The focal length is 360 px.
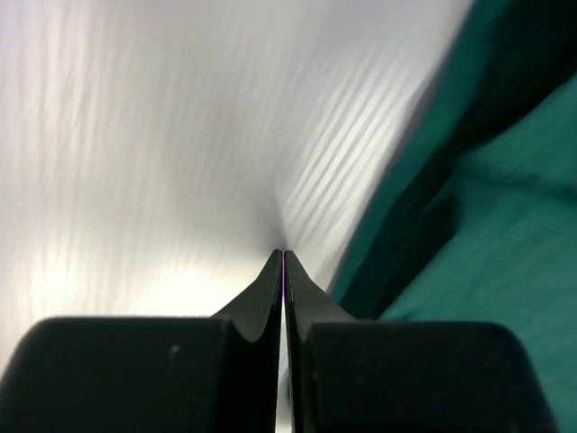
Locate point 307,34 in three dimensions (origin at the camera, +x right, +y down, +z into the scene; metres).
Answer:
(0.006, -0.055, 0.105)

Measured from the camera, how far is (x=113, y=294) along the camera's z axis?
0.493ft

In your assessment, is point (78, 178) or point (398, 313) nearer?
point (78, 178)

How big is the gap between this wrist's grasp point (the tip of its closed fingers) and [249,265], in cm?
1.4

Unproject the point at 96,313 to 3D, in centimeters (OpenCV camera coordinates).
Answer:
(-8.5, 4.2, 15.5)

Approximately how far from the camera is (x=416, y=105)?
0.400 feet

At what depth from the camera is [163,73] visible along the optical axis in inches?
4.17

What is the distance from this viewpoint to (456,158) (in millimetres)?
130

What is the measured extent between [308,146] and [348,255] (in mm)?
55

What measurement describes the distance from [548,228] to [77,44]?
0.18m

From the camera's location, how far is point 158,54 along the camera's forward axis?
0.10 meters

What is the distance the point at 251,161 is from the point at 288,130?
0.02 m

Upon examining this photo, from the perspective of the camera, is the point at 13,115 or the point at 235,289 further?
the point at 235,289

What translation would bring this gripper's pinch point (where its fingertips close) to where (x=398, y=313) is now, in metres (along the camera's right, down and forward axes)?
(0.056, 0.027, 0.019)

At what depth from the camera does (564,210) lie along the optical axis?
0.14 metres

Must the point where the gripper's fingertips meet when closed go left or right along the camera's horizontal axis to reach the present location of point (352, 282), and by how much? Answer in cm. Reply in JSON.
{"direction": "right", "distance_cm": 3.3}

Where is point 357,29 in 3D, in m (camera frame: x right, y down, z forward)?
(0.021, -0.057, 0.106)

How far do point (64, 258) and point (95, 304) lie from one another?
0.03 metres

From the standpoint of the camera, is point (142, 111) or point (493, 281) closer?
point (142, 111)

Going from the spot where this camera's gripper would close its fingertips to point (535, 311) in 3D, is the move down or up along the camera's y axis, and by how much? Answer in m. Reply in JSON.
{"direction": "down", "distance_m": 0.027}

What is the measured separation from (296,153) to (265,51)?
35mm

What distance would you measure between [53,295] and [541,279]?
0.21 metres

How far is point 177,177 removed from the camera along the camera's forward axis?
12.5 centimetres

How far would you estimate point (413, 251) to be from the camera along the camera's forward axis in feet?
0.50

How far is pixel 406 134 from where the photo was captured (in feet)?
0.42
